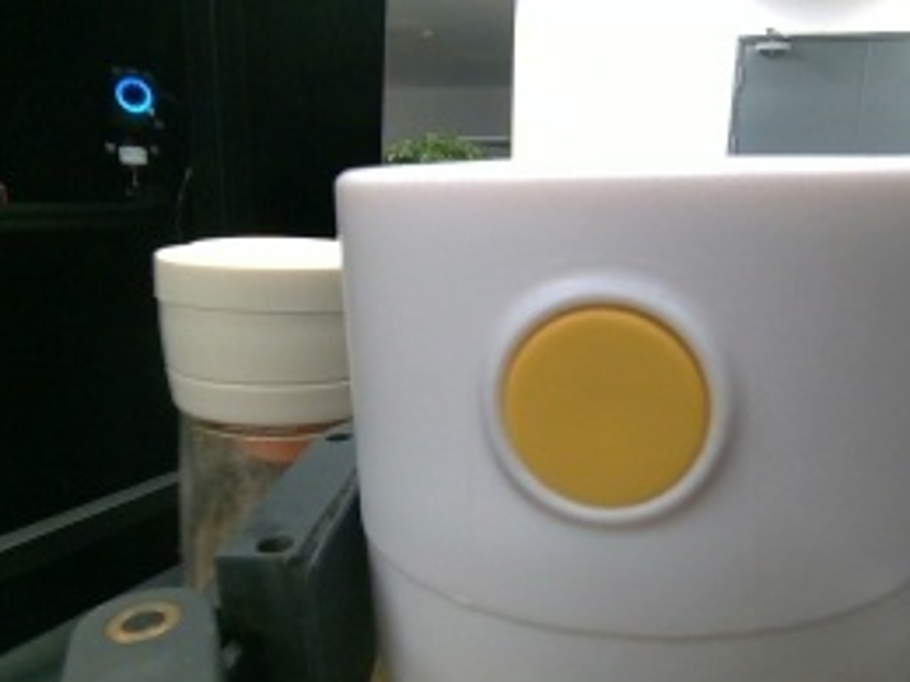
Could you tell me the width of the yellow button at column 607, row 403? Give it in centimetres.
1.7 cm.
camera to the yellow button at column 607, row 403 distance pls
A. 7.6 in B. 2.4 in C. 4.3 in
B
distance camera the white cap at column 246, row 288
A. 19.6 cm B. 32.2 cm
A
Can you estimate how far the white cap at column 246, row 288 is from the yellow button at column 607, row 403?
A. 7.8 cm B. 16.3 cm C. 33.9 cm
B
